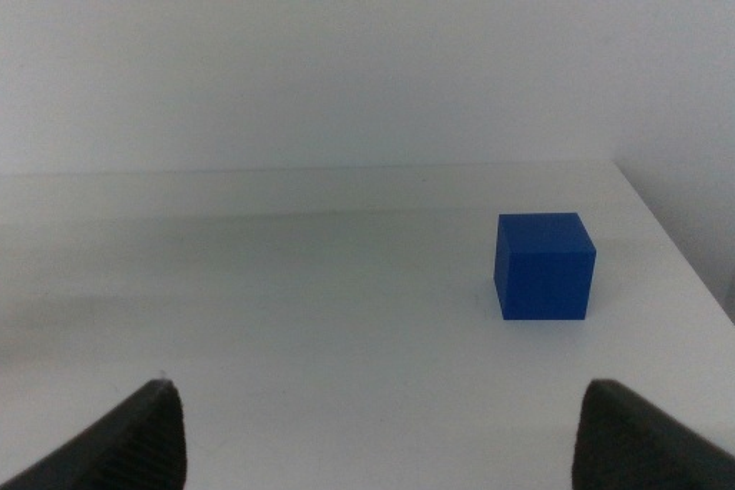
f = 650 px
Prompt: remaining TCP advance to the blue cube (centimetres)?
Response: 26.6 cm

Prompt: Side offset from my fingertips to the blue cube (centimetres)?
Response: right 11.3 cm

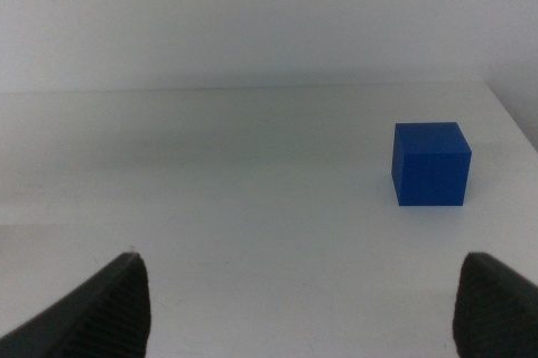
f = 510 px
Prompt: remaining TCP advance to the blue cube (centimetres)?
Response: 26.5 cm

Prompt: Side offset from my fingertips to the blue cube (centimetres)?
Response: right 11.3 cm

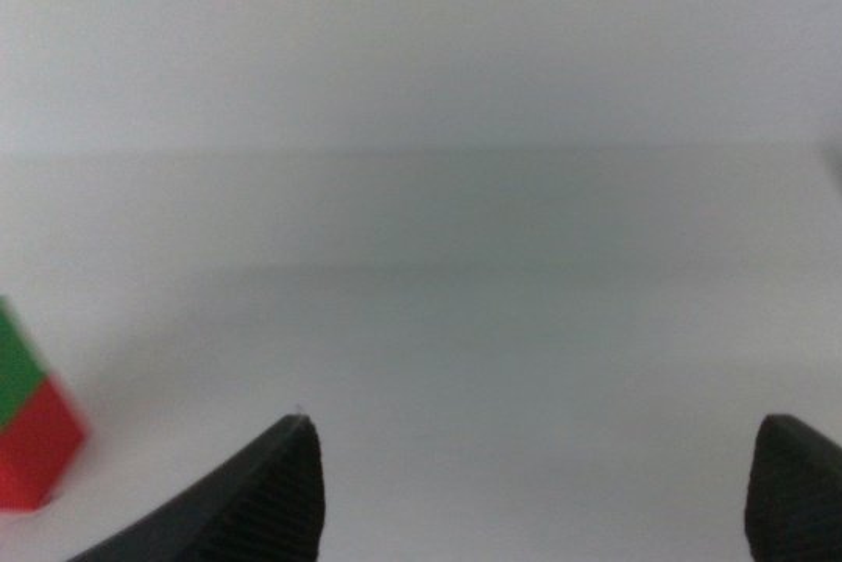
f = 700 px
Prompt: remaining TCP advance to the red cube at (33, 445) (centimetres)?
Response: 20.1 cm

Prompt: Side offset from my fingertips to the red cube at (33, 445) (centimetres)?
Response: left 24.0 cm

